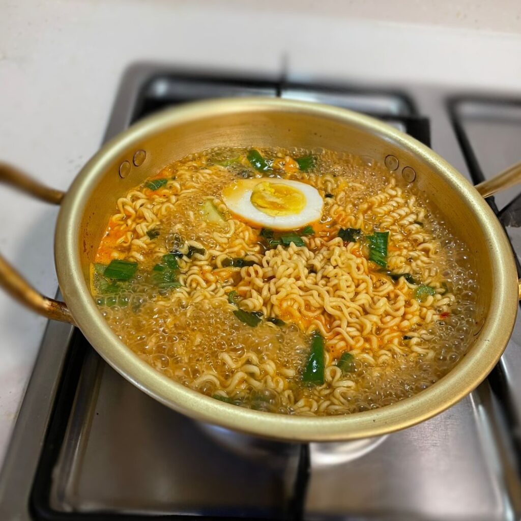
Taking its longest dimension, the halved boiled egg measures about 2 inches.
The length of the egg yolk is about 1 inch.
The distance from the camera to the halved boiled egg is 15 inches.
